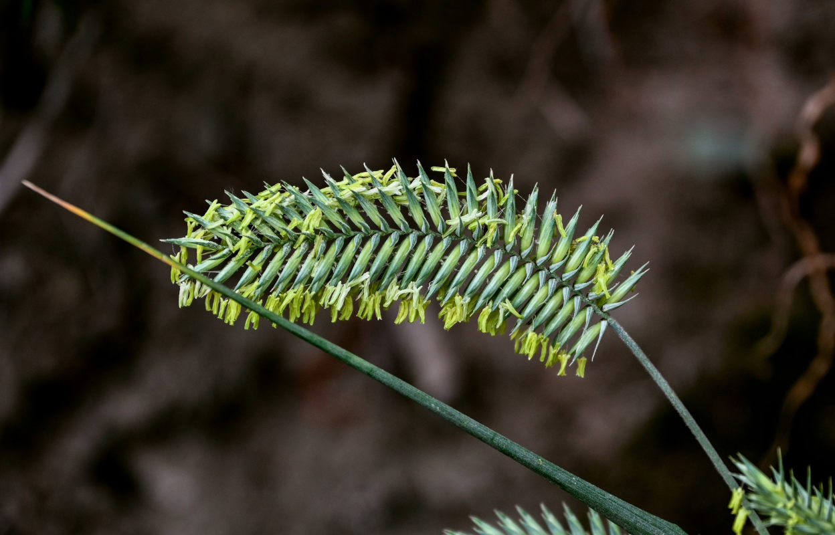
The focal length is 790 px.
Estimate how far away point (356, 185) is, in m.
0.089
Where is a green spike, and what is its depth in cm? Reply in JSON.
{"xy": [510, 216], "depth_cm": 9.0}
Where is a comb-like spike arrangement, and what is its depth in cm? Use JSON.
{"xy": [411, 259], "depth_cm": 9.1}
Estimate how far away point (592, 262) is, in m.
0.091
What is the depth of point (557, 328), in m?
0.091
